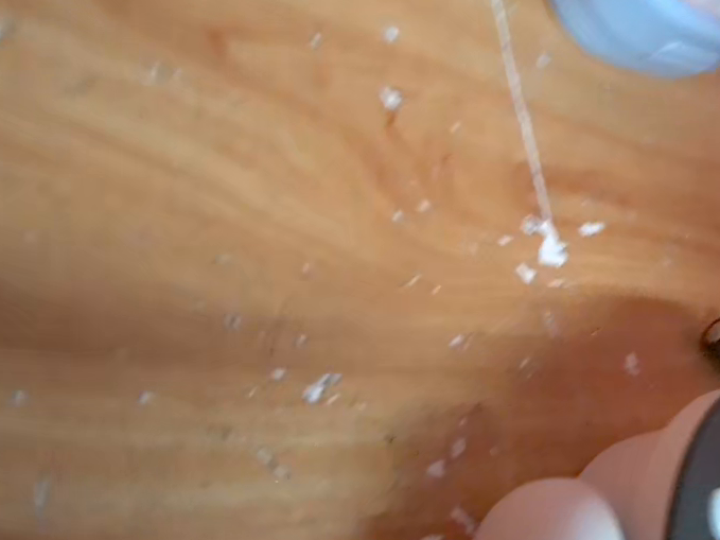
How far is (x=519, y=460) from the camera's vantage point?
18.3 centimetres

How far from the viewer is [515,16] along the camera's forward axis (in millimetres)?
234

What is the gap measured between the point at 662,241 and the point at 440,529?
131 millimetres

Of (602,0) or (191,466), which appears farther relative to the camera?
(602,0)

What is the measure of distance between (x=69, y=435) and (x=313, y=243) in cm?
6.0

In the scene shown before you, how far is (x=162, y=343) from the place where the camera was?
15.7 cm

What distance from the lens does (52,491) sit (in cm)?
14.1

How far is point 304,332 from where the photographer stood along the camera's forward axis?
0.558 ft

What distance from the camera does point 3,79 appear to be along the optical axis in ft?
0.531

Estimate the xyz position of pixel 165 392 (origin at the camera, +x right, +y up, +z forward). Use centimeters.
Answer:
(-3.3, -2.2, 15.4)

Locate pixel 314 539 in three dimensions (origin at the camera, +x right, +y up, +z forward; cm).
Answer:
(-0.9, -5.2, 15.6)

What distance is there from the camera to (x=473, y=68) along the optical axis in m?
0.219

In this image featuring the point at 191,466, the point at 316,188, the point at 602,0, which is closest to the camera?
the point at 191,466

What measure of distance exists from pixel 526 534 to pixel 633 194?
0.139 metres

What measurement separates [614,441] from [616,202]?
0.077 m

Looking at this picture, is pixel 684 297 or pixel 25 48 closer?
pixel 25 48

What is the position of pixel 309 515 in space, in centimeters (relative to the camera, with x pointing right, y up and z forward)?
(-1.0, -4.8, 15.7)

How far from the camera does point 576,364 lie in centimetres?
20.3

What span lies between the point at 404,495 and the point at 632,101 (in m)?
0.163

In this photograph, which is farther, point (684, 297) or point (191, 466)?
point (684, 297)

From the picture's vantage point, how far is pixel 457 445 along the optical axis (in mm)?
177

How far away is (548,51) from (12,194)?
0.153 m

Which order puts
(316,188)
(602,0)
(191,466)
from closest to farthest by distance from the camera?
(191,466) < (316,188) < (602,0)
